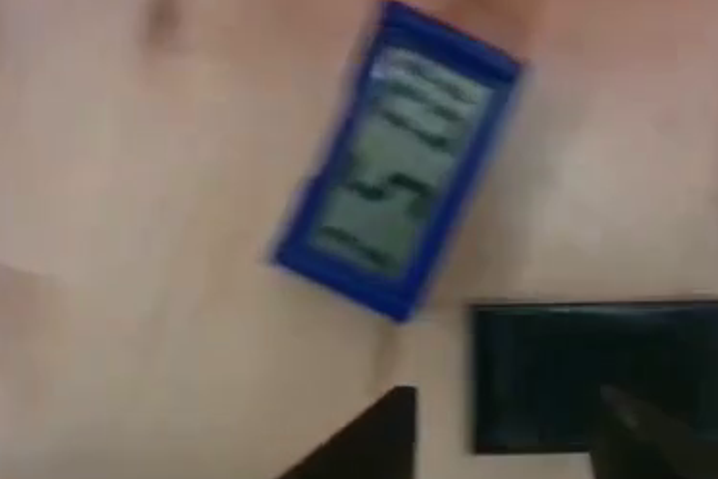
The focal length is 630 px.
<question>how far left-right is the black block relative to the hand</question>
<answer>right by 2.4 centimeters</answer>
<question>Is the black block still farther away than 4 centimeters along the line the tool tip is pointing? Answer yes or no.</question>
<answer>no</answer>
